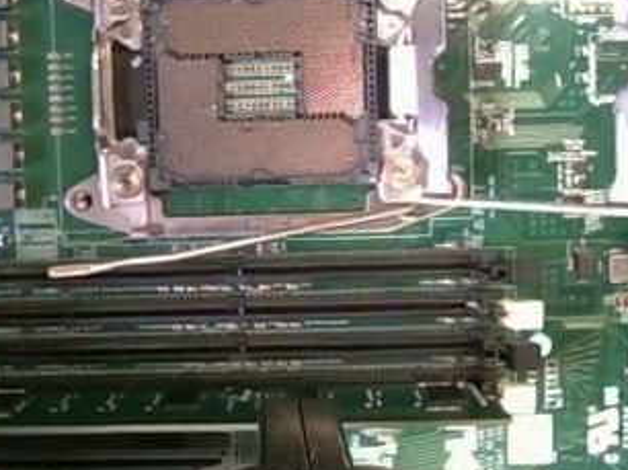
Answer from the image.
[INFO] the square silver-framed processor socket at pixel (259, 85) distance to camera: 8 inches
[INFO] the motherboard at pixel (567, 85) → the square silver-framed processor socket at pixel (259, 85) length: 3 inches
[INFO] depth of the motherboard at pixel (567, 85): 8 inches
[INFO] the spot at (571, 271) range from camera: 9 inches
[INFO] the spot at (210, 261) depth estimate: 8 inches
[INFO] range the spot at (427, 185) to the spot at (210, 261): 2 inches
